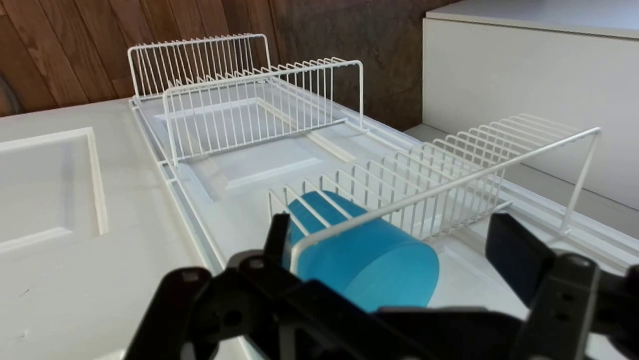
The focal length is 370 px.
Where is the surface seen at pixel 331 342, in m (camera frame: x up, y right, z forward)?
(-0.034, 0.002, 0.079)

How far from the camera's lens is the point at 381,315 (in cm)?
9.4

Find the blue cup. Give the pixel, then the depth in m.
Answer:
[349,260], 0.176 m

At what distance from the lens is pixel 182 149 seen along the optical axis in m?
0.545

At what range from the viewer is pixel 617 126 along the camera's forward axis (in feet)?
2.627

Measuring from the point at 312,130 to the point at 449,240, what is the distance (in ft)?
1.042

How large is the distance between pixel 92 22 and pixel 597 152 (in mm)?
1144

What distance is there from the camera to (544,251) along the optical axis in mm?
125

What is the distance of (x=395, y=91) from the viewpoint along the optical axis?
3.967 ft

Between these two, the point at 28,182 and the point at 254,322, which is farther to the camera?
the point at 28,182

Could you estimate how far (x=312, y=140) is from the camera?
0.578 metres

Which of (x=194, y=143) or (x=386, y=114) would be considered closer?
(x=194, y=143)

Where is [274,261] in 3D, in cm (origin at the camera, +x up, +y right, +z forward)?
(-2.6, -1.6, 11.9)

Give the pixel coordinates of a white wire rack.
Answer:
[474,178]

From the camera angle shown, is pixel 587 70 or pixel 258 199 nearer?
pixel 258 199

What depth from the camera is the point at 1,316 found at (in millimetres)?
286

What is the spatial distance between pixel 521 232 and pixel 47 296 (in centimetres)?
35.3

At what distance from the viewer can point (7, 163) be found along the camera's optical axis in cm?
53.8

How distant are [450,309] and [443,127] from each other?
121.1cm
